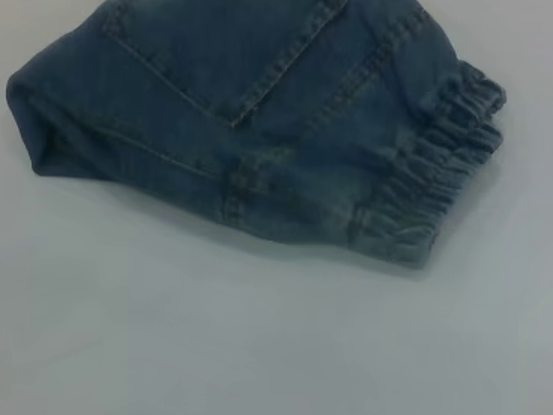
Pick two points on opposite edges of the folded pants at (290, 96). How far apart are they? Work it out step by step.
True size ≈ 27.2 cm
Endpoints: (68, 32), (492, 154)
Apparent size = sqrt((492 - 68)^2 + (154 - 32)^2) = 441 px
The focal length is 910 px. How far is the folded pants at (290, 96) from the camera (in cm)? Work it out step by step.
Distance = focal length * true size / apparent size = 910 * 27.2 / 441 = 56.1 cm
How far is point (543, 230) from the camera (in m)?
0.52
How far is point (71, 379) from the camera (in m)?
0.49
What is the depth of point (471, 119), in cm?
52.2
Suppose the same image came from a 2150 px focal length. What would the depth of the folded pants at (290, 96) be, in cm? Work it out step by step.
Distance = focal length * true size / apparent size = 2150 * 27.2 / 441 = 132.6 cm
